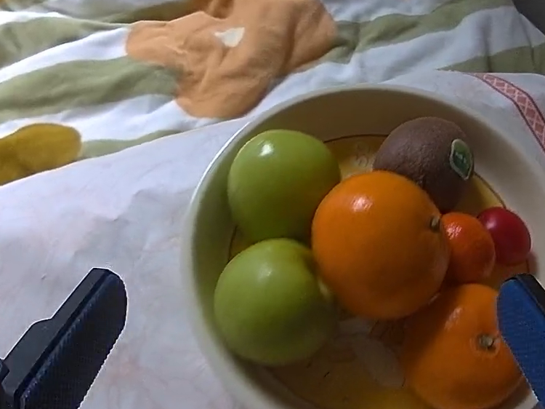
Working left-to-right across the frame, which of the red tomato at column 511, row 236 and the big orange at column 378, row 239 gets handled last, the big orange at column 378, row 239 or the red tomato at column 511, row 236?
=> The red tomato.
Suppose a tracker confused the two and placed the red tomato at column 511, row 236 at the big orange at column 378, row 239's location. In the image, is its error toward the left or right?
=> Left.
